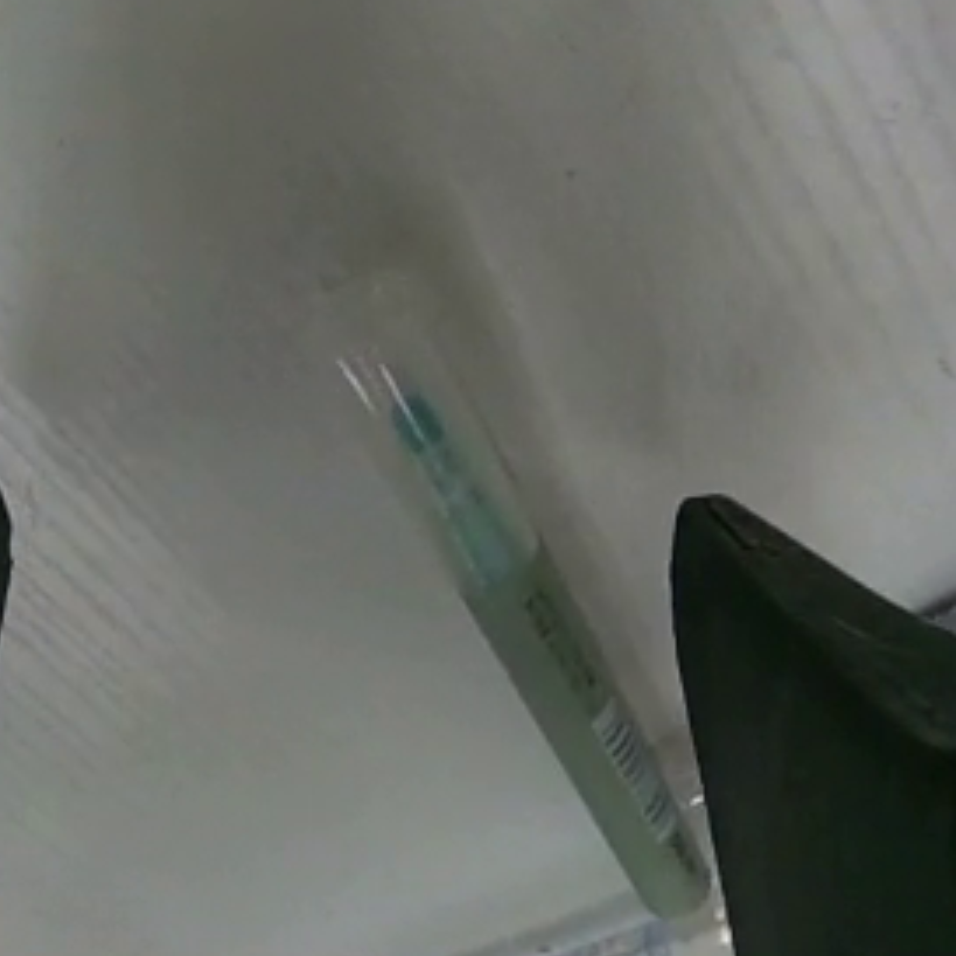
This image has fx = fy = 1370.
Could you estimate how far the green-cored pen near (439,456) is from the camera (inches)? 6.2 inches
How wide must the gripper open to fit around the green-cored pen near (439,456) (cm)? 1.2 centimetres
